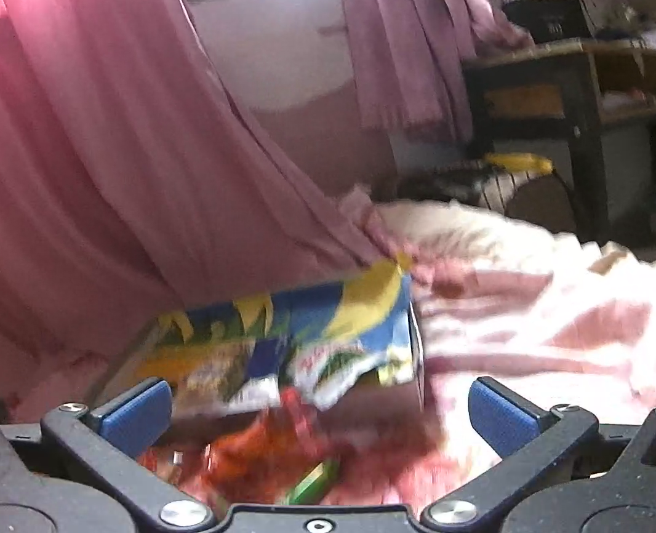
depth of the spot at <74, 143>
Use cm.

Estimated at 62.3cm.

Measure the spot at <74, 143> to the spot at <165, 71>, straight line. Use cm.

Looks like 19.4cm.

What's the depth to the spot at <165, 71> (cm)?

Approximately 69.0cm.

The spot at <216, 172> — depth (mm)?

Around 756mm.

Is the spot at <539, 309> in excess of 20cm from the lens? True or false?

True

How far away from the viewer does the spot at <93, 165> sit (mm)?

Somewhere near 638mm.

